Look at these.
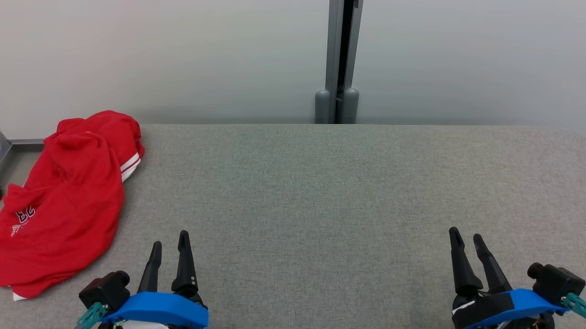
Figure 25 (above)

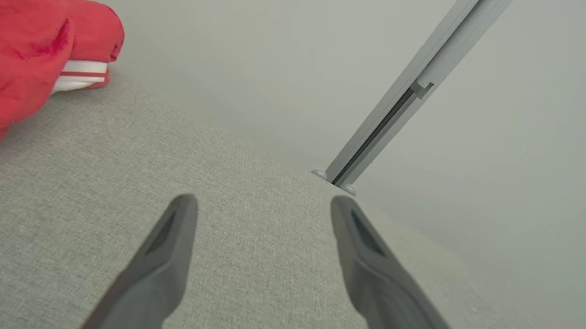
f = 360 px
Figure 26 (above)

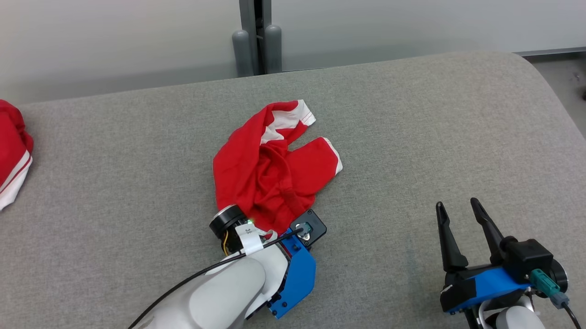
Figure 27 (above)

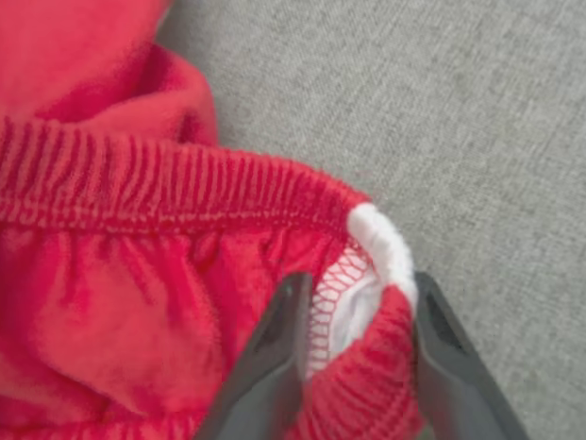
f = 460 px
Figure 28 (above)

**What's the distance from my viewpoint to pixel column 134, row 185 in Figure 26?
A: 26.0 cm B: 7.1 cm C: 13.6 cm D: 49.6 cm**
A

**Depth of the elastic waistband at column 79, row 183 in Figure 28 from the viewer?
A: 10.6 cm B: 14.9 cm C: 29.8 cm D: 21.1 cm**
A

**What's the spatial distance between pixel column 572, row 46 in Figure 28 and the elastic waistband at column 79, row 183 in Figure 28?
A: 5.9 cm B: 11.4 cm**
B

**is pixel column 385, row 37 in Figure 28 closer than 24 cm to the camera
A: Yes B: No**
A

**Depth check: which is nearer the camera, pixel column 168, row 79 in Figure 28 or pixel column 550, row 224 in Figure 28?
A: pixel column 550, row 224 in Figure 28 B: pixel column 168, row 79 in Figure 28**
A

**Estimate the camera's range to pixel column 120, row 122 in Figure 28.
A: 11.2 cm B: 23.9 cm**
A

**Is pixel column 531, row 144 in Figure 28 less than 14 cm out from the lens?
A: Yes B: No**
A

